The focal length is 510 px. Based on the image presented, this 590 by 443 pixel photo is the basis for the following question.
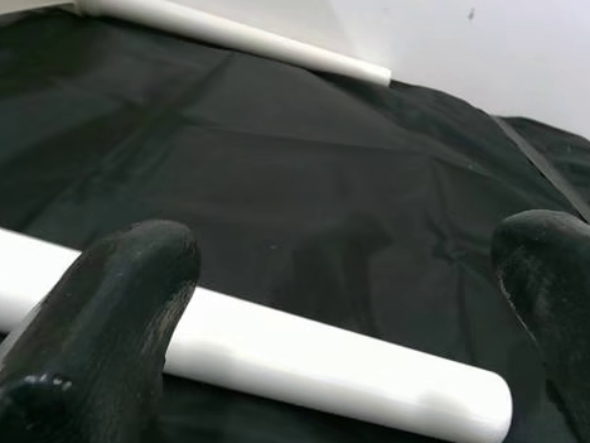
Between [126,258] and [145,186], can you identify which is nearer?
[126,258]

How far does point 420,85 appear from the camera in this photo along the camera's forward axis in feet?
2.052

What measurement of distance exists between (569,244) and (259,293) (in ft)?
0.481

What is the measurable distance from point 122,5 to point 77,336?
550mm

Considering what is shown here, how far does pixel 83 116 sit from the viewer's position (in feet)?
1.075

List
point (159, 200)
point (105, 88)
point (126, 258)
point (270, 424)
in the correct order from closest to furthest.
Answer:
point (126, 258) → point (270, 424) → point (159, 200) → point (105, 88)

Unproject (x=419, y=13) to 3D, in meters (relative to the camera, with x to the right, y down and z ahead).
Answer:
(0.149, -0.249, 0.592)

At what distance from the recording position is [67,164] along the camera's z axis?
0.880 feet

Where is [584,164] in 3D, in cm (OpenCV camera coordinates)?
(30.3, -5.9, 52.5)

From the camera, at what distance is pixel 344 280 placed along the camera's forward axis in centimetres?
23.6

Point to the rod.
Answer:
[203, 346]

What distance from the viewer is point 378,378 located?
6.73 inches

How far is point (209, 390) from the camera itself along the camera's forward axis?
0.548ft

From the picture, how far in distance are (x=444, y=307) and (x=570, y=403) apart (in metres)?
0.159

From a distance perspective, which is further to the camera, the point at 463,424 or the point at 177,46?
the point at 177,46

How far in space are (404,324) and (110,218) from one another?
13.7 centimetres

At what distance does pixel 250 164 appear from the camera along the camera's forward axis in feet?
1.051

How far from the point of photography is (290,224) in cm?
27.0
